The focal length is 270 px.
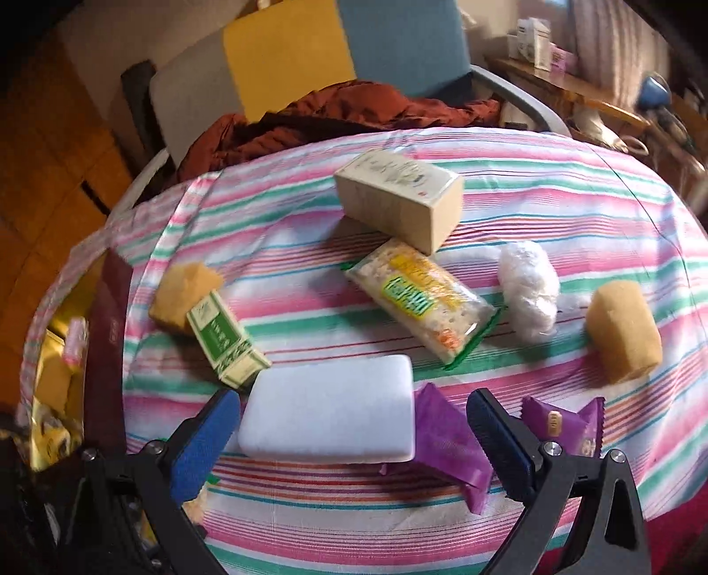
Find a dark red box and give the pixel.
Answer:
(109,354)

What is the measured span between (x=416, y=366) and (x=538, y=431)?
0.088m

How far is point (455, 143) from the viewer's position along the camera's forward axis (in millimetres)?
287

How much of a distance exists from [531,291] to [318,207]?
210mm

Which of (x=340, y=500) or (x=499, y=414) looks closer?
(x=499, y=414)

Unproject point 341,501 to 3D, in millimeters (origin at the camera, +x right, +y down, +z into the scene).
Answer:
(-6, 113, 132)

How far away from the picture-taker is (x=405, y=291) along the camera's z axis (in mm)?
176

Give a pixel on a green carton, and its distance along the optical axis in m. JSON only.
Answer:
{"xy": [228, 350], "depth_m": 0.165}

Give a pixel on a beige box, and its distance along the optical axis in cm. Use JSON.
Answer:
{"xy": [398, 199], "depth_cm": 18.6}

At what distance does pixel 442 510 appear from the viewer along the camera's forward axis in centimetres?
11.8

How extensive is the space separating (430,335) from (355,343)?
5.2cm

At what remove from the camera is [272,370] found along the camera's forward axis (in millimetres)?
167

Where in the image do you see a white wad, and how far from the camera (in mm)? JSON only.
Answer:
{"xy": [529, 294], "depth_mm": 143}

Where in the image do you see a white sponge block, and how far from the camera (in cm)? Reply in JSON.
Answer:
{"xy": [330, 409], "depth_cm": 13.3}

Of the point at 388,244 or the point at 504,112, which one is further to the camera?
the point at 504,112

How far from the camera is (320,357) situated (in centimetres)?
18.5

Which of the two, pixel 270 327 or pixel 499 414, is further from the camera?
pixel 270 327

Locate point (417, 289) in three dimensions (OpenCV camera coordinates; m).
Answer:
(0.042, -0.014, 0.175)

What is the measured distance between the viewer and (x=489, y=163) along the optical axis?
0.851 feet

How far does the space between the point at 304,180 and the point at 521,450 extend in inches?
12.84

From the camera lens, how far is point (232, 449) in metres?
0.158

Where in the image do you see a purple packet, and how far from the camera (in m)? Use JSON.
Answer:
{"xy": [447, 442], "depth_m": 0.115}

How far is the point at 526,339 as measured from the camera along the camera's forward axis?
152 millimetres
